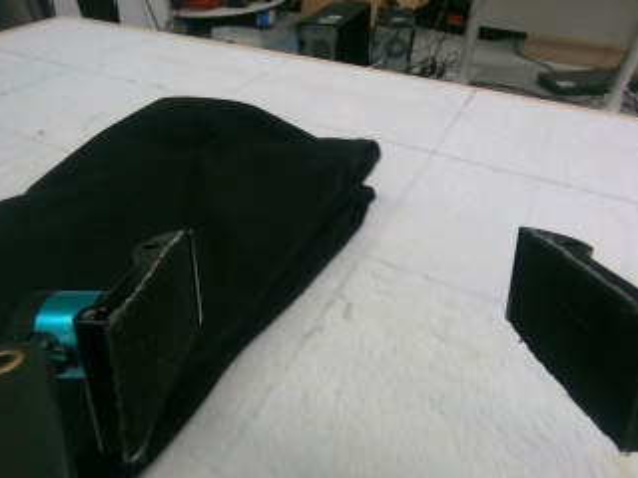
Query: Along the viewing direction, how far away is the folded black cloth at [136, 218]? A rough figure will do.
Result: about 24 centimetres
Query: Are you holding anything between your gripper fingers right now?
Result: No, my gripper fingers are open with nothing held between them.
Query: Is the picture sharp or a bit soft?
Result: A bit soft and grainy
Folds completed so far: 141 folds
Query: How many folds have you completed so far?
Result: 141 folds
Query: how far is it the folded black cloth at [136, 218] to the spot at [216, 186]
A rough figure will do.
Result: about 5 centimetres
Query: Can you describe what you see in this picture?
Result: A folded black cloth lies on a large white surface between and beside two dark gripper fingers, with computer equipment and cables in the background.
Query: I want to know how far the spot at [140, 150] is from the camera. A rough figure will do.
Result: about 30 centimetres
